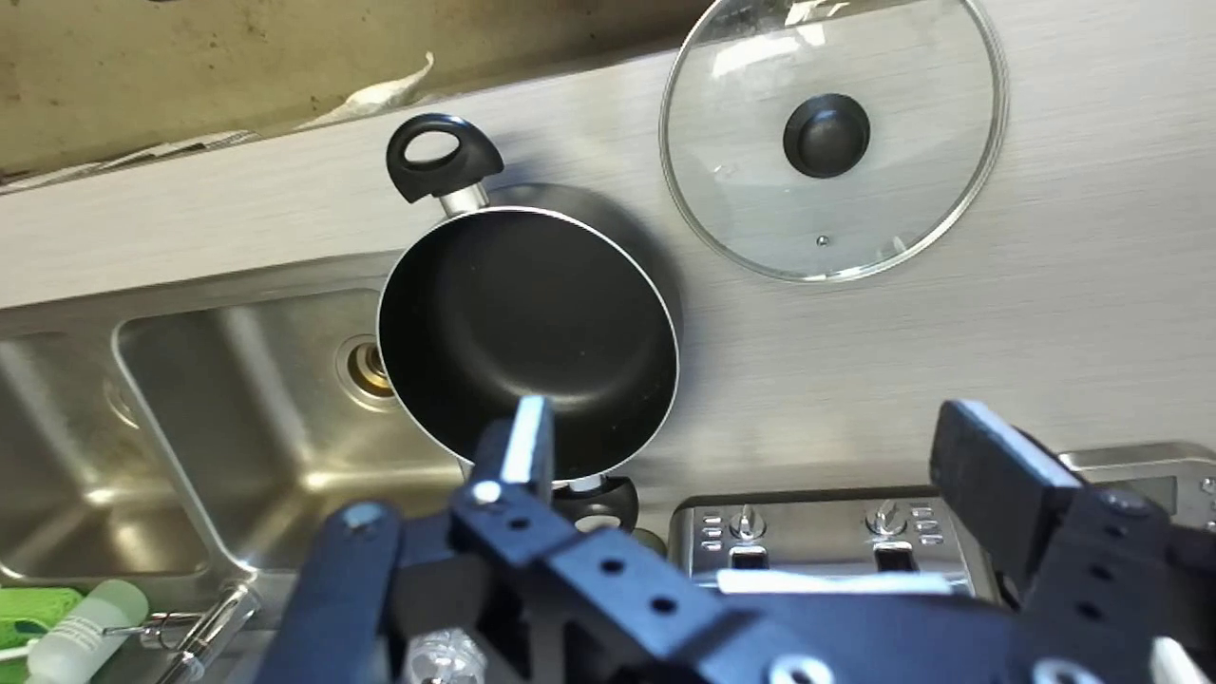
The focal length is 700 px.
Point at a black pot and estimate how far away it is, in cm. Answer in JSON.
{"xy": [529, 300], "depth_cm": 64.9}
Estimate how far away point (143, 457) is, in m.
1.039
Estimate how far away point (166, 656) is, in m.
1.012
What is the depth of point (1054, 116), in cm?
50.7
